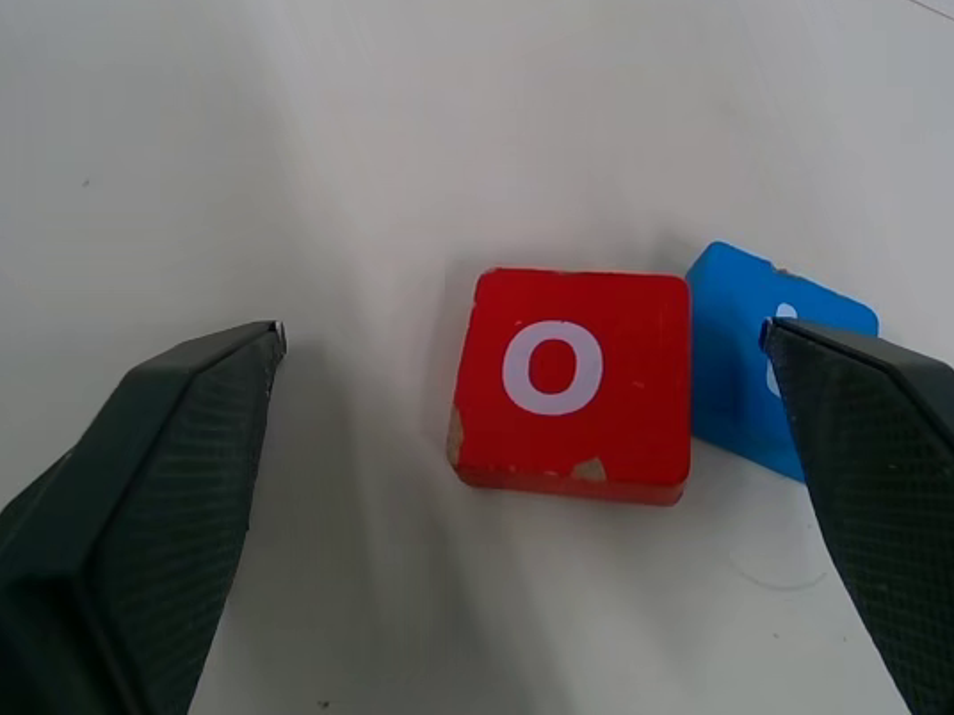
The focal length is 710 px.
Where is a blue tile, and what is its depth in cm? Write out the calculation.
Pixel: (755, 381)
Edge pixels: (717, 447), (795, 276)
Apparent size = √((795 - 717)² + (447 - 276)²) = 188 px
Actual size ≈ 3.0 cm
Depth = focal length · actual size / apparent size = 710 · 3.0 / 188 = 11.3 cm
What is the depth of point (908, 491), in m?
0.068
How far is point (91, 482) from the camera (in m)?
0.061
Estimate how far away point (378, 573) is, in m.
0.095
